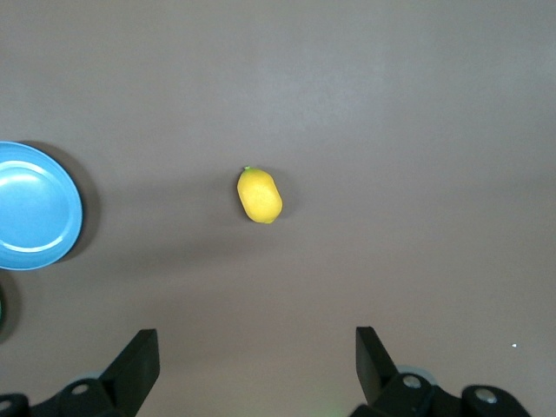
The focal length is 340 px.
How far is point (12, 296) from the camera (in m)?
0.556
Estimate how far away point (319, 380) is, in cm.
63.4
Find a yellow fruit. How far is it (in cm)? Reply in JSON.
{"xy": [259, 195], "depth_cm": 48.9}
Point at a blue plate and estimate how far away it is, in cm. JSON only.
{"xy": [41, 208], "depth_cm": 51.9}
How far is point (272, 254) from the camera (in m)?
0.572
